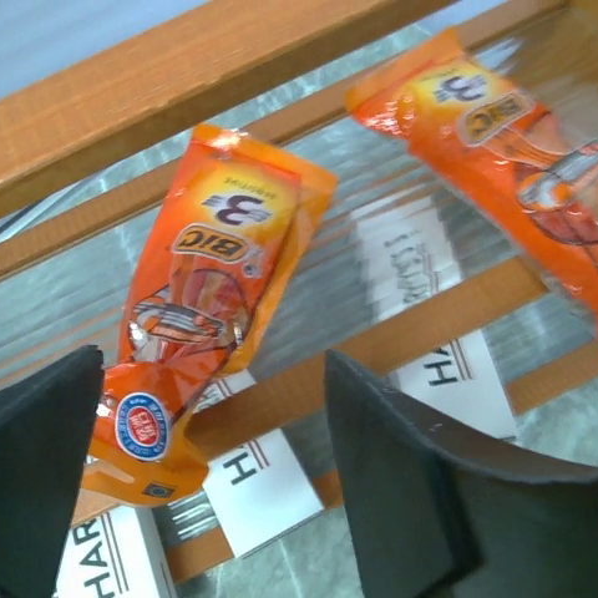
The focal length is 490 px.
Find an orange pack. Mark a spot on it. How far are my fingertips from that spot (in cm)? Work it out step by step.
Where the fingertips would meet: at (211, 360), depth ≈ 14.9 cm
Orange pack: at (246, 204), depth ≈ 21.5 cm
Forward = object depth - fingertip depth = 21.5 - 14.9 = 6.6 cm
Right of the fingertips ≈ 1.2 cm
Down from the fingertips ≈ -6.0 cm
Total distance = √(forward² + right² + down²) = √(6.6² + 1.2² + (-6.0)²) = 9.0 cm
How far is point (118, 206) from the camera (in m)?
0.247
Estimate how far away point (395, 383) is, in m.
0.293
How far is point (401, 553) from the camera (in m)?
0.079
